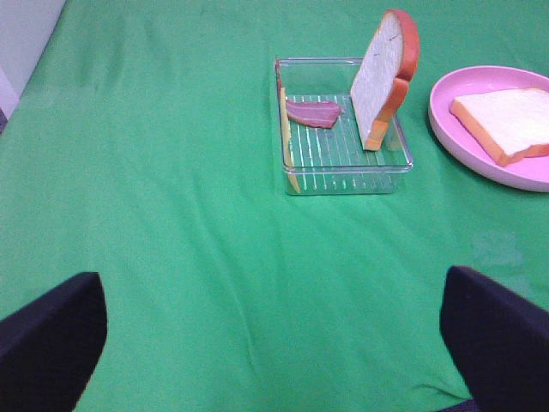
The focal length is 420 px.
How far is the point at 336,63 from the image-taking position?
0.547m

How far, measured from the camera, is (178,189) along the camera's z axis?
0.457 metres

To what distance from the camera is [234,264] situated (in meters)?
0.400

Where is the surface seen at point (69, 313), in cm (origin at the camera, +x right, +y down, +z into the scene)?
(-4.8, 3.0, 10.0)

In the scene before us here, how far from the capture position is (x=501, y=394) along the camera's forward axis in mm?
95

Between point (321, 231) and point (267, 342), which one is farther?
point (321, 231)

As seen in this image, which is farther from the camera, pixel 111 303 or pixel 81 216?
pixel 81 216

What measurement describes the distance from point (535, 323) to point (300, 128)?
17.83 inches

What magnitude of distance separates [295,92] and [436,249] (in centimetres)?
27.3

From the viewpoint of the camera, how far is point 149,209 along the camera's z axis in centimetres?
43.9

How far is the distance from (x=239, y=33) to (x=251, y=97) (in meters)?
0.156

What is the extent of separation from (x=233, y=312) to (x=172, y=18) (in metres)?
0.509

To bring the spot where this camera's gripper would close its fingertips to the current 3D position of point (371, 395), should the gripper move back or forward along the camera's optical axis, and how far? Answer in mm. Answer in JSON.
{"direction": "forward", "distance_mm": 210}

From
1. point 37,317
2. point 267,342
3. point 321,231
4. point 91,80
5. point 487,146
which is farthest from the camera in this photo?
point 91,80

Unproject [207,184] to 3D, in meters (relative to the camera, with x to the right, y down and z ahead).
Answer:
(-0.072, -0.003, 0.464)

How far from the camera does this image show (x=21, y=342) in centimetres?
8.3

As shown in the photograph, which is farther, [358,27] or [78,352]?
[358,27]

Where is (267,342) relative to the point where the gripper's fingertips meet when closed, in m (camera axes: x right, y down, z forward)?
(-0.005, 0.098, 0.233)

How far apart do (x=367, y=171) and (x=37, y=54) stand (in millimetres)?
486

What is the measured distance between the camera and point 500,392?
0.095m

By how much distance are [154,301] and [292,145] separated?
237 millimetres

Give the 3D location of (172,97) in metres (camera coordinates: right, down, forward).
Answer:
(-0.131, -0.118, 0.557)

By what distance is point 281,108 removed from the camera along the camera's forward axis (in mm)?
504

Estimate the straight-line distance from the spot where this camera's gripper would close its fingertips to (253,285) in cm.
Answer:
27.3

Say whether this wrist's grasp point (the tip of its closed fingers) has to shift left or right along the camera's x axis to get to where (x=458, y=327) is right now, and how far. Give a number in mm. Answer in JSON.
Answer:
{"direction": "right", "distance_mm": 49}

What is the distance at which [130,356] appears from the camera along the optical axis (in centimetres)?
34.4

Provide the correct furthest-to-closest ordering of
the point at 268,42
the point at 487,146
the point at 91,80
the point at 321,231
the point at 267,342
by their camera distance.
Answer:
the point at 268,42, the point at 91,80, the point at 487,146, the point at 321,231, the point at 267,342
